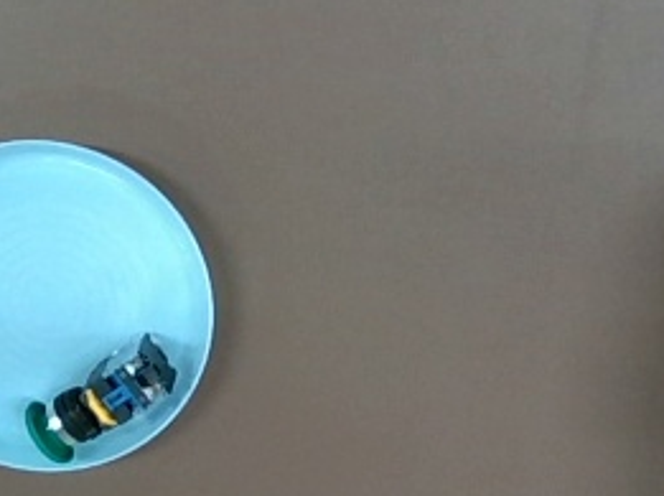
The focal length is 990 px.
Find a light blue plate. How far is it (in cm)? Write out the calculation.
Position in the image: (34, 255)
Opposite edges: (41, 141), (41, 469)
Size in pixels = 469 - 141 = 328 px
Physical size: about 18.2 cm
Distance from the camera = focal length * physical size / size in pixels = 990 * 18.2 / 328 = 54.9 cm
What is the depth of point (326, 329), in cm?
55.5
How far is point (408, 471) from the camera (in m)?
0.572
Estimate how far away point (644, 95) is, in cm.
53.2
